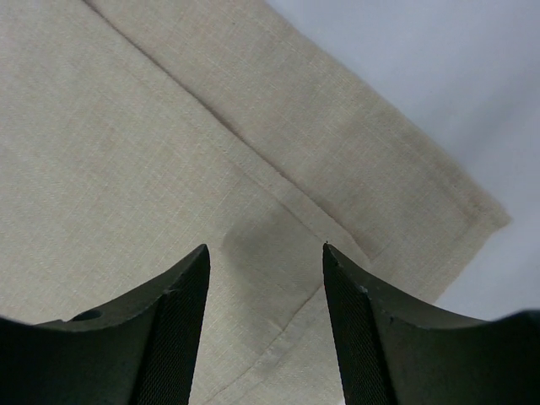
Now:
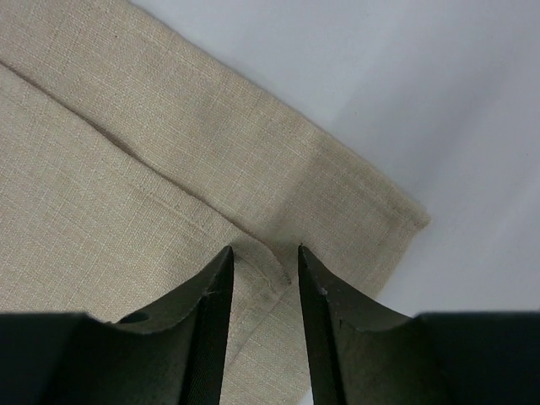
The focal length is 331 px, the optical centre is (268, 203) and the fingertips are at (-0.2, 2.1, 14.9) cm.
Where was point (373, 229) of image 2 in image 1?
[451, 224]
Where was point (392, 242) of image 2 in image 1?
[469, 238]
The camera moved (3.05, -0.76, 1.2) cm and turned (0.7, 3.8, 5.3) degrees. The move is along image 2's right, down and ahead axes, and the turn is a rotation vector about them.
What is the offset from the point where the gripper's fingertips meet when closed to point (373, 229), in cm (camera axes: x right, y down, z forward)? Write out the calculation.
Match in image 1: (451, 224)
Lens distortion: small
Without the rotation = (451, 224) rotated by (-0.7, -3.8, -5.3) degrees = (425, 212)
Disparity in x = 425 - 373 = 52 px
Pixels from centre = 425 - 268 = 157 px
Depth = (focal length × move right - pixels from centre × move ahead) / disparity = (331 × 3.05 - 157 × 1.2) / 52 = (1009.55 - 188.4) / 52 = 821.15 / 52 = 15.8 cm
Right of the camera = (x - centre x) × depth / focal length = (373 - 268) × 15.8 / 331 = 5.0 cm
Down from the camera = (y - centre y) × depth / focal length = (229 - 203) × 15.8 / 331 = 1.2 cm
From the fingertips = (right, down, depth) - fingertips = (5.0, 1.2, 15.8) - (-0.2, 2.1, 14.9) = (5.2, -0.9, 0.9) cm
Would the fingertips close on that exact spot? no
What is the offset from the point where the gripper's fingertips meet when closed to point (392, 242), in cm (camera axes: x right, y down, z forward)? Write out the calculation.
Match in image 1: (469, 238)
Lens distortion: small
Without the rotation = (469, 238) rotated by (-0.7, -3.8, -5.3) degrees = (443, 224)
Disparity in x = 443 - 392 = 51 px
Pixels from centre = 443 - 268 = 175 px
Depth = (focal length × move right - pixels from centre × move ahead) / disparity = (331 × 3.05 - 175 × 1.2) / 51 = (1009.55 - 210) / 51 = 799.55 / 51 = 15.7 cm
Right of the camera = (x - centre x) × depth / focal length = (392 - 268) × 15.7 / 331 = 5.9 cm
Down from the camera = (y - centre y) × depth / focal length = (242 - 203) × 15.7 / 331 = 1.8 cm
From the fingertips = (right, down, depth) - fingertips = (5.9, 1.8, 15.7) - (-0.2, 2.1, 14.9) = (6.1, -0.3, 0.8) cm
Would the fingertips close on that exact spot? no
